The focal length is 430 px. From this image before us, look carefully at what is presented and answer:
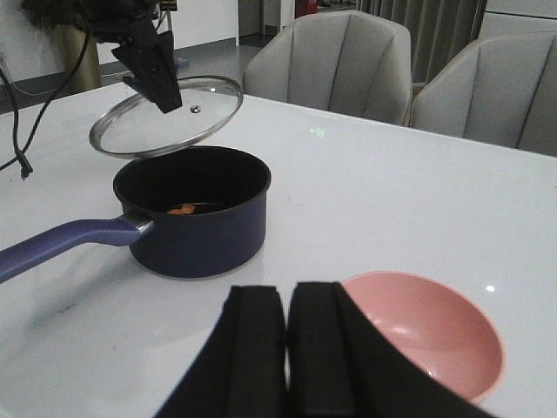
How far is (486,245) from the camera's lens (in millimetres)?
528

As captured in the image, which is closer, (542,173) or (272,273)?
(272,273)

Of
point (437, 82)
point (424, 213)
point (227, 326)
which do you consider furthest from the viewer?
point (437, 82)

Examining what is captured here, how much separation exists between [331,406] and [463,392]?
299 mm

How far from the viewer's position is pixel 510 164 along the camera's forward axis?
2.414 ft

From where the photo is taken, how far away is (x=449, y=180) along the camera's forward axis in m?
0.678

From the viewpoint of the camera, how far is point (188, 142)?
418 mm

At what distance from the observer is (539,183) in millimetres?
677

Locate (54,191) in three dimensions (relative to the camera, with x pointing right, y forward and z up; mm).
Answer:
(-314, 612, 11)

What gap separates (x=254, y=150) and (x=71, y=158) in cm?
30.2

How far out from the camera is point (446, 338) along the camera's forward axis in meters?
0.361

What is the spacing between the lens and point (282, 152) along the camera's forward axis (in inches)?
29.75

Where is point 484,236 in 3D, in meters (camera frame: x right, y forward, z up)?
(0.262, 0.543, -0.047)

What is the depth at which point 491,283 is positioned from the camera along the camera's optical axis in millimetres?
465

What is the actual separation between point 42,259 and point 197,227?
5.23 inches

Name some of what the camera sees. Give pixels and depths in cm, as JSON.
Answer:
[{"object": "pink bowl", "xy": [426, 334], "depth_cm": 37.2}]

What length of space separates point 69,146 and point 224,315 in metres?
0.751

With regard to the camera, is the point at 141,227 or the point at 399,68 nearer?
the point at 141,227
